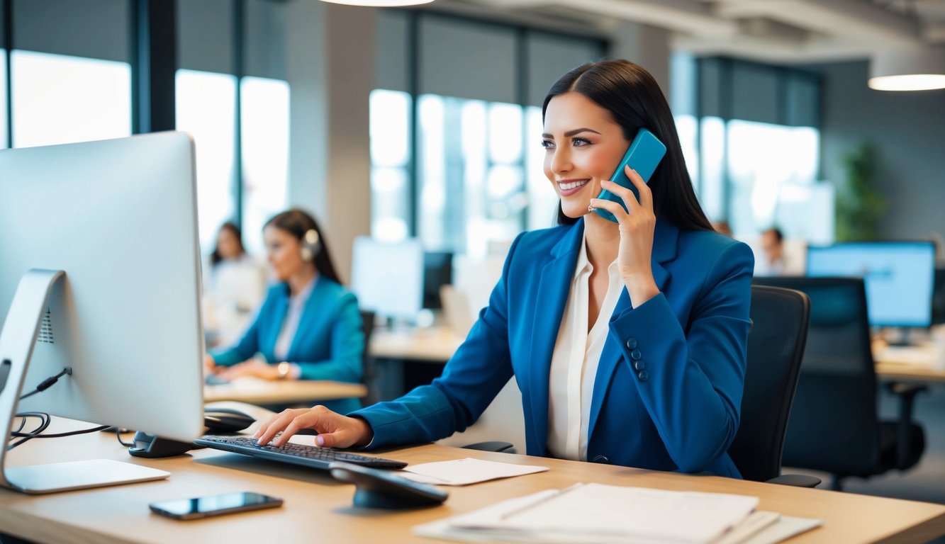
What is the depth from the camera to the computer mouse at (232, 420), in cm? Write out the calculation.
Edge pixels: (204, 419), (255, 421)
True size parallel to the image plane ≈ 10.4 cm
Size in pixels = sqrt((255 - 204)^2 + (421 - 419)^2) = 51 px
Focal length ≈ 940 px
Distance from the camera = focal length * true size / size in pixels = 940 * 10.4 / 51 = 191.7 cm
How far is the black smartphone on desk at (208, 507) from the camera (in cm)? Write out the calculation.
Edge pixels: (153, 513), (280, 498)
True size parallel to the image plane ≈ 17.2 cm
Size in pixels = sqrt((280 - 153)^2 + (513 - 498)^2) = 128 px
Distance from the camera = focal length * true size / size in pixels = 940 * 17.2 / 128 = 126.3 cm
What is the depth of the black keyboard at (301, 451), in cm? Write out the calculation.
Edge pixels: (201, 437), (397, 469)
True size parallel to the image plane ≈ 32.4 cm
Size in pixels = sqrt((397 - 201)^2 + (469 - 437)^2) = 199 px
Distance from the camera = focal length * true size / size in pixels = 940 * 32.4 / 199 = 153.0 cm
